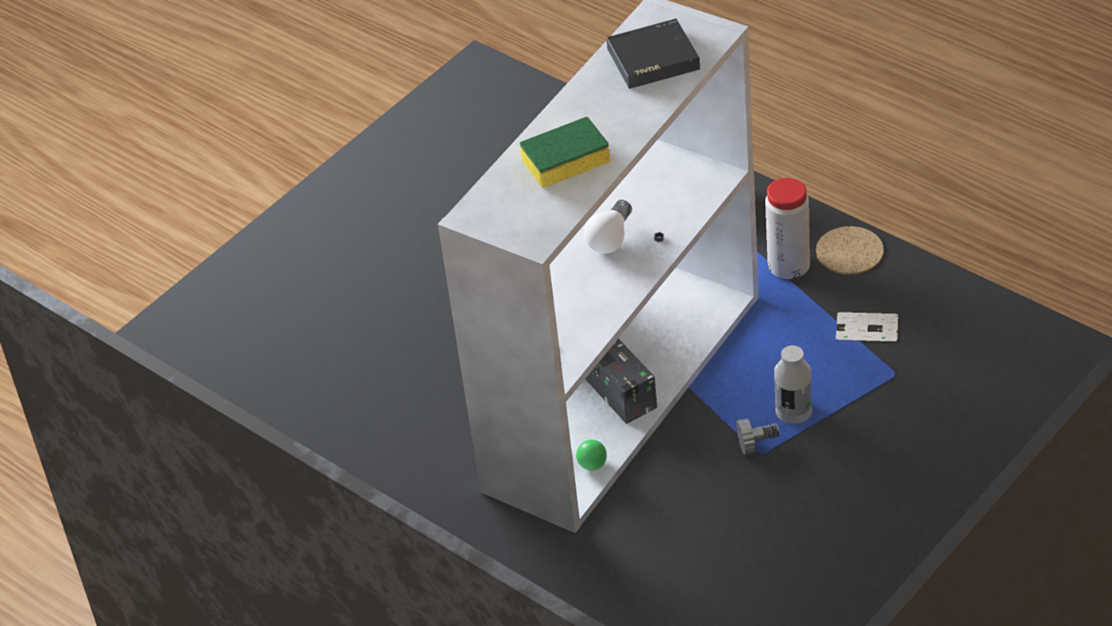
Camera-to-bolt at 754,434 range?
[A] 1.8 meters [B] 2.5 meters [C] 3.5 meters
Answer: C
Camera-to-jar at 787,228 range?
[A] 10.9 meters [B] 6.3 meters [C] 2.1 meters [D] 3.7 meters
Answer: D
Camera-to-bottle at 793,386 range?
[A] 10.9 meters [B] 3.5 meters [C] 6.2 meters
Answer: B
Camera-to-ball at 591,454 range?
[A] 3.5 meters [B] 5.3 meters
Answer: A
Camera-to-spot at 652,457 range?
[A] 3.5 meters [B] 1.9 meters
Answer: A
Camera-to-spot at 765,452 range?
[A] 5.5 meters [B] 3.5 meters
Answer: B
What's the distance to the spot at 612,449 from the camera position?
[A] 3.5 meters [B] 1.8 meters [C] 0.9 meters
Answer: A
